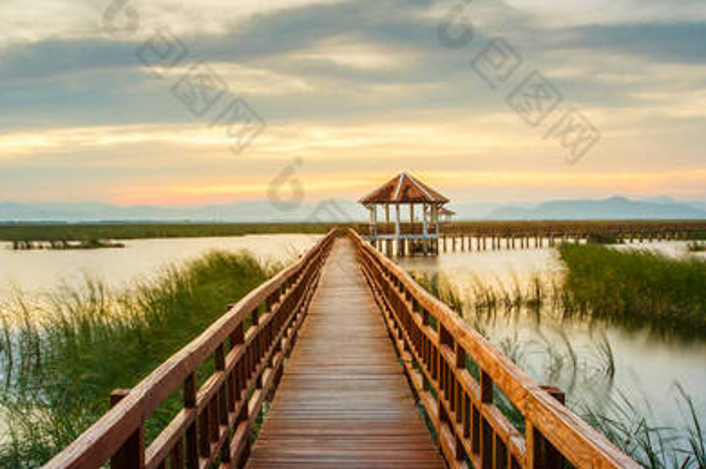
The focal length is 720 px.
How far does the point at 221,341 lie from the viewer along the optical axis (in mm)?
4013

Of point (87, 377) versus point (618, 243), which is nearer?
point (87, 377)

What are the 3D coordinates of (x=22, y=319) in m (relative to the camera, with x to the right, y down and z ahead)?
(-6.59, 1.71, 14.30)

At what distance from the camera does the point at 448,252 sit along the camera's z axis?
43707mm

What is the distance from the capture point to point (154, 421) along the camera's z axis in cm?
643

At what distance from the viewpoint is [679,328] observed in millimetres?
15198

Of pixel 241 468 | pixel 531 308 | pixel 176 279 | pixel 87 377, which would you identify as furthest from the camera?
pixel 531 308

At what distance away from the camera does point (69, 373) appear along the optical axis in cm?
872

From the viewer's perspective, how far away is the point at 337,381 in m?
7.36

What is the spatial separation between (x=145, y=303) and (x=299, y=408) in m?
8.04

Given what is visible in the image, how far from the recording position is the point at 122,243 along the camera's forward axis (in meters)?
59.3

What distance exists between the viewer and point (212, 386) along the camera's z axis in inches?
151

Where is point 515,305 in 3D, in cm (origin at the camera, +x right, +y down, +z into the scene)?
(394, 173, 1759)

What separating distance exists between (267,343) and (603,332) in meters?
10.2

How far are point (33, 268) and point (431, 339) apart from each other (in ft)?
102

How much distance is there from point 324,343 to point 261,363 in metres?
3.70

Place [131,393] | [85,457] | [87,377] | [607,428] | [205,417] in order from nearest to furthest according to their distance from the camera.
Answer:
[85,457] → [131,393] → [205,417] → [607,428] → [87,377]

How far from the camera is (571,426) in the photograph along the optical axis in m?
2.14

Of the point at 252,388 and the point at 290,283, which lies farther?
the point at 290,283

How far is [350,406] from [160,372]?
3.67 m

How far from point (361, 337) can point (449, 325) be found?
5810 millimetres

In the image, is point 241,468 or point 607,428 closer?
point 241,468

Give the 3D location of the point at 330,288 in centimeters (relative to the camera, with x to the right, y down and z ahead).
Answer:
(-53, 128, 1680)
